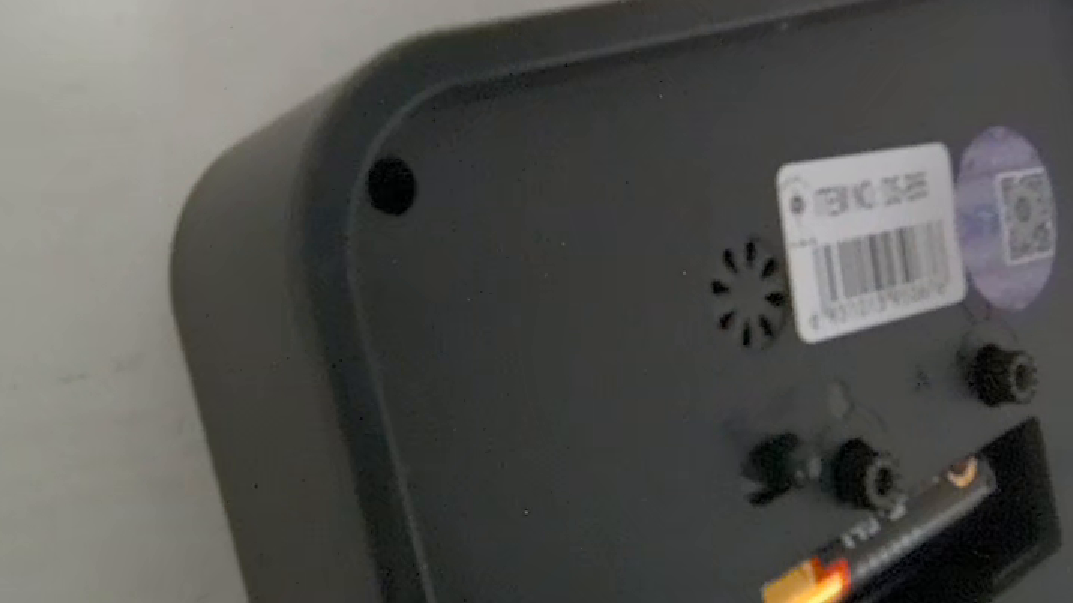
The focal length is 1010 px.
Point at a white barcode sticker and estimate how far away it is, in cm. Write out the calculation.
Position in the image: (868, 206)
Endpoints: (860, 155), (883, 321)
Size in pixels = sqrt((883 - 860)**2 + (321 - 155)**2) = 168 px
Physical size ~ 2.0 cm
Distance from the camera = focal length * physical size / size in pixels = 1010 * 2.0 / 168 = 12.0 cm
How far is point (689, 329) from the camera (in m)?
0.112
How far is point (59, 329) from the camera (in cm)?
10.8
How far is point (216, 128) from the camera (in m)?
0.117
